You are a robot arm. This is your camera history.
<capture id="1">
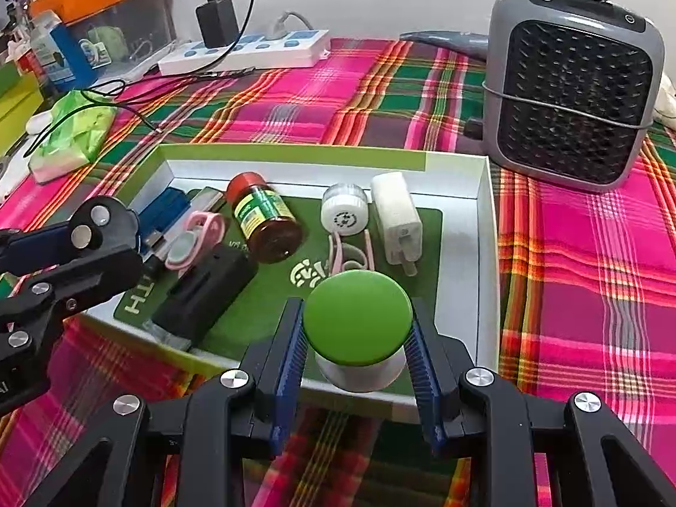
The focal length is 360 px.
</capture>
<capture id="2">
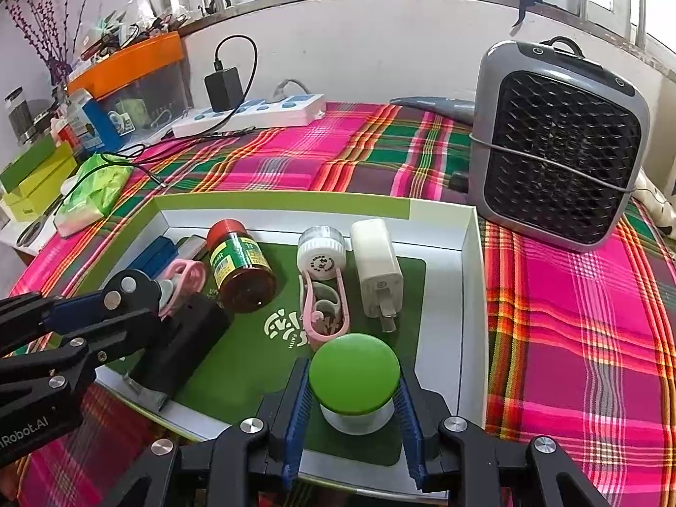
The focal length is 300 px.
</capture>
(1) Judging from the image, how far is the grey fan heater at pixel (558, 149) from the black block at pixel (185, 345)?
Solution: 23.0 centimetres
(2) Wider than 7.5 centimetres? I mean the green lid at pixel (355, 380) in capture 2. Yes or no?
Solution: no
